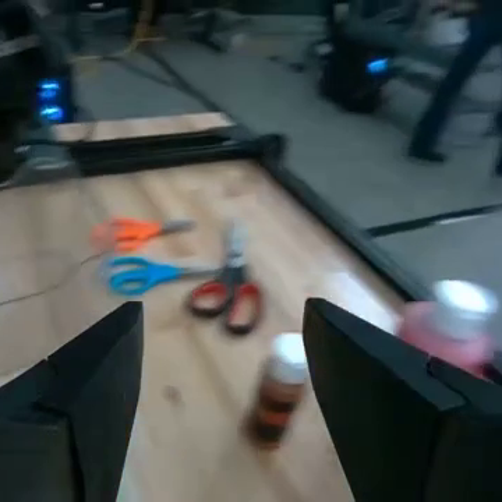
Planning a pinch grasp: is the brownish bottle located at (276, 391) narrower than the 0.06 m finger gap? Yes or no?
yes
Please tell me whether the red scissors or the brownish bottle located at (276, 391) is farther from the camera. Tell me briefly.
the red scissors
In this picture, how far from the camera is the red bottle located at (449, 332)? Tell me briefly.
About 0.253 m from the camera.
